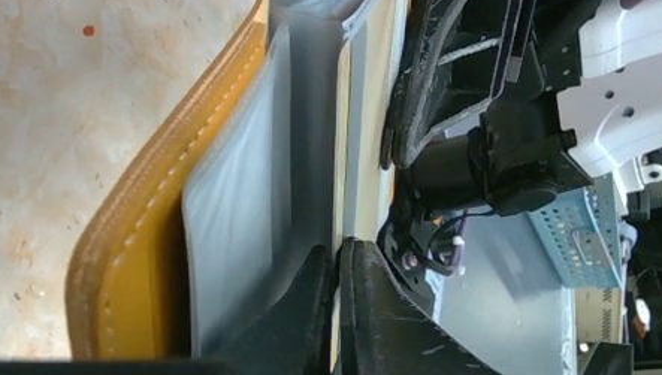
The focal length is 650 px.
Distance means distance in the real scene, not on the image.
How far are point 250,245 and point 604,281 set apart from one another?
923 millimetres

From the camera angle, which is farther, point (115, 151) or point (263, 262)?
point (115, 151)

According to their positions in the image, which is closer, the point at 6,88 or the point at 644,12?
the point at 6,88

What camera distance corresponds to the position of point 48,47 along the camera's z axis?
273 mm

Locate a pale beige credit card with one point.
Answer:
(360, 112)

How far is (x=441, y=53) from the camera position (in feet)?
0.71

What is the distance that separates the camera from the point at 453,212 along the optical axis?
1.803 feet

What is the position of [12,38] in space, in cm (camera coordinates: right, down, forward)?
(-12.7, -6.0, 25.9)

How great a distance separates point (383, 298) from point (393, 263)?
1.285 ft

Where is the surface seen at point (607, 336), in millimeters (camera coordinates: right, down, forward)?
(1355, 730, 3135)

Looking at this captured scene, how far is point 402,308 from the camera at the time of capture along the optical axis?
0.10 meters

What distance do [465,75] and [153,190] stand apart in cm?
17.0

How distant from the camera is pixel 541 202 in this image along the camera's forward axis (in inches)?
19.02

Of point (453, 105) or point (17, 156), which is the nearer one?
point (453, 105)

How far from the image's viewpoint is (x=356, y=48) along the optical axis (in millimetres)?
128

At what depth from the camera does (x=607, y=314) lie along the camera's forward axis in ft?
10.35

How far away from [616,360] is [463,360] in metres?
3.40

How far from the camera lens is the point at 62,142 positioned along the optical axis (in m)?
0.27
